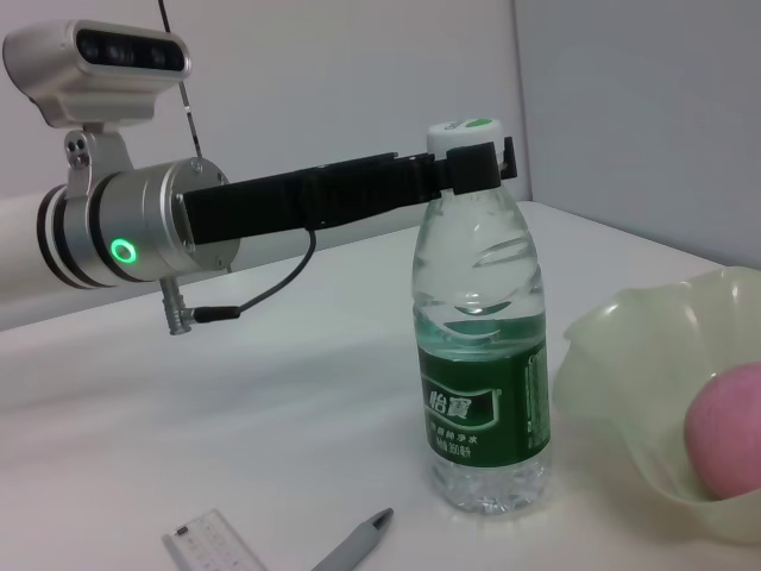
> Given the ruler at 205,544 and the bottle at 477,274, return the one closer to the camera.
The bottle.
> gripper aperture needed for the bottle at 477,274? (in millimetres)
55 millimetres.
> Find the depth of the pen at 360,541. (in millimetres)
330 millimetres.
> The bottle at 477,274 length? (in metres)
0.15 metres.
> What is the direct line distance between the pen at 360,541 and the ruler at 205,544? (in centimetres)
8 centimetres.
